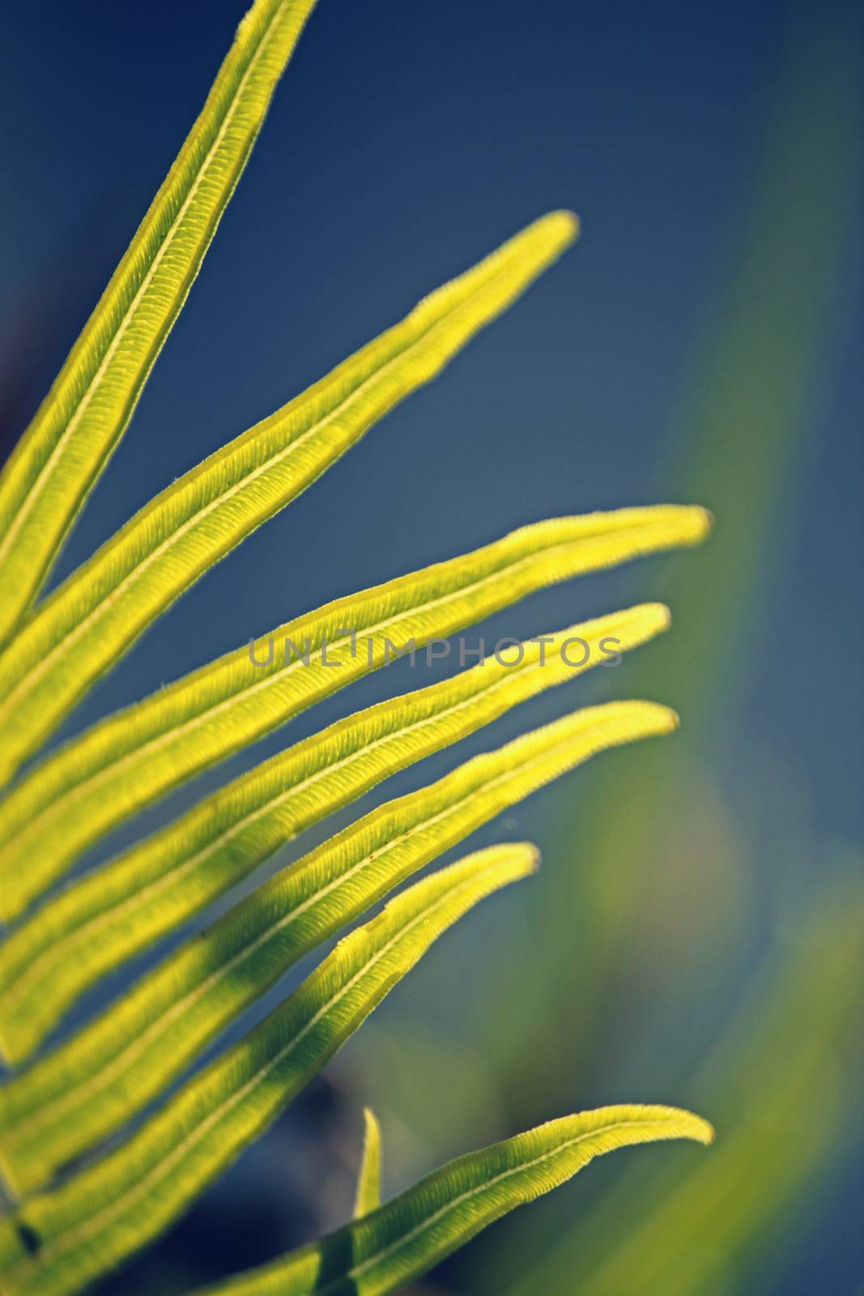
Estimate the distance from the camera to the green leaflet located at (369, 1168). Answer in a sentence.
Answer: The green leaflet located at (369, 1168) sits 9.3 cm from the camera.
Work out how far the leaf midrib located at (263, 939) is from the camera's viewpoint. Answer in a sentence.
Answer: In camera coordinates, the leaf midrib located at (263, 939) has a depth of 7.2 cm.
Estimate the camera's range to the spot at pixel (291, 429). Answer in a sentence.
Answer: Judging by eye, the spot at pixel (291, 429) is 8.0 cm from the camera.
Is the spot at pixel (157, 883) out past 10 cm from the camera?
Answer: No
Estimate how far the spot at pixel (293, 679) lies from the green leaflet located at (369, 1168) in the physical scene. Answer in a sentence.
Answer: The straight-line distance between the green leaflet located at (369, 1168) and the spot at pixel (293, 679) is 4.4 cm.
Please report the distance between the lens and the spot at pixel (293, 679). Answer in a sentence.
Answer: The z-distance from the camera to the spot at pixel (293, 679) is 7.6 cm.
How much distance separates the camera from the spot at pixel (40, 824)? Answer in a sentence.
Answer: Seen from the camera, the spot at pixel (40, 824) lies at a depth of 7.0 cm.
